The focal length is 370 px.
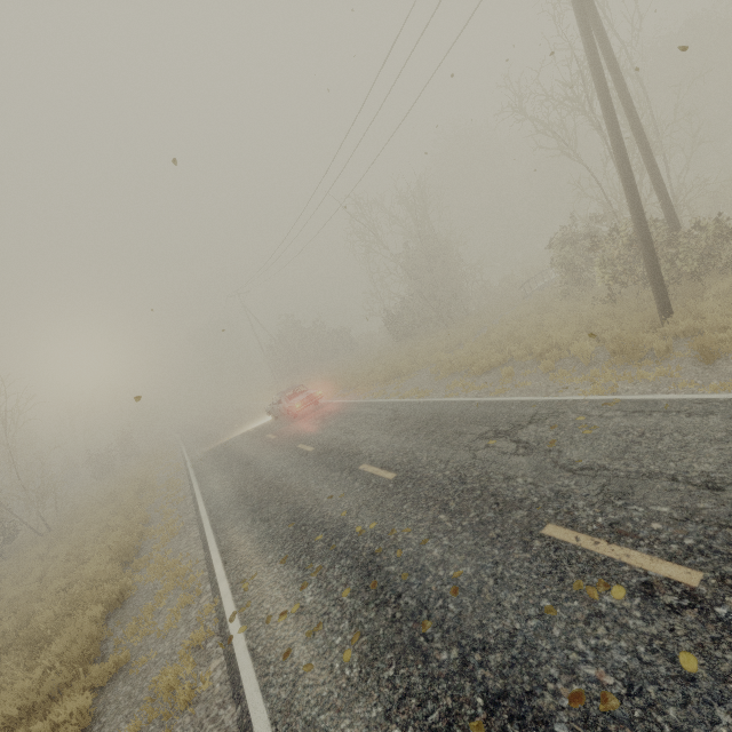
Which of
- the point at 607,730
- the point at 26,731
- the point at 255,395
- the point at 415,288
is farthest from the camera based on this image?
the point at 255,395

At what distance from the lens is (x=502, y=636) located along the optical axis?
348 cm

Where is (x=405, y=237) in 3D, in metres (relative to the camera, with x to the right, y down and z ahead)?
(3.07, -10.01, 28.47)

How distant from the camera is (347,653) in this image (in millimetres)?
4121

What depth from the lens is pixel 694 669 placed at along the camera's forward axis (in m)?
2.62

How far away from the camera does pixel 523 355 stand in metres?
12.0

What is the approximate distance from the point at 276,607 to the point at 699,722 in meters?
4.86

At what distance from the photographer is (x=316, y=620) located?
4.84 meters

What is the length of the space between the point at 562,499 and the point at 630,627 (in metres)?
1.84

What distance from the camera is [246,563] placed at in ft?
23.4

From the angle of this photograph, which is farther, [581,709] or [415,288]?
[415,288]

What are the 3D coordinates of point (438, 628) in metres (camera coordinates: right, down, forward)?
(0.77, 2.78, 3.88)

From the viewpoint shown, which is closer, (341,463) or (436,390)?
(341,463)

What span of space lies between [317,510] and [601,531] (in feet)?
17.4

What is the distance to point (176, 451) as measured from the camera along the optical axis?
96.6ft

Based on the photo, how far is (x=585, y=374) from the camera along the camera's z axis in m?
8.80

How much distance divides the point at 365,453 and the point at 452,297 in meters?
17.6

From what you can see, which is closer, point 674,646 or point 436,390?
point 674,646

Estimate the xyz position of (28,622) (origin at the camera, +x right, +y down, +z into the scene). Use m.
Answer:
(-8.53, 6.48, 9.24)

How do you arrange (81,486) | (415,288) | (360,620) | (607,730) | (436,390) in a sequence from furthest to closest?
(81,486) > (415,288) > (436,390) > (360,620) > (607,730)

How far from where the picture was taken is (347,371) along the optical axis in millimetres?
25266

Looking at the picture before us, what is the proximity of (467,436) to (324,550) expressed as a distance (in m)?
3.71

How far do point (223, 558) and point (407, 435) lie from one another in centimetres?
501
